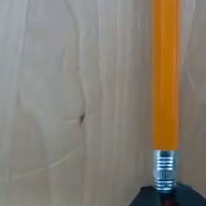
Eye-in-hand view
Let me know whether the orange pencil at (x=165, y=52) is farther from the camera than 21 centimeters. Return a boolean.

False

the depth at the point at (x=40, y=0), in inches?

4 inches.

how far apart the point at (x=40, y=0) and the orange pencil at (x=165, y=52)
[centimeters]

4 centimeters.

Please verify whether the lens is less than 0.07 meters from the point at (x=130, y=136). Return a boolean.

False

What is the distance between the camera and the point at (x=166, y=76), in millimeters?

99 millimeters.

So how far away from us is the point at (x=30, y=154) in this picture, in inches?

4 inches.

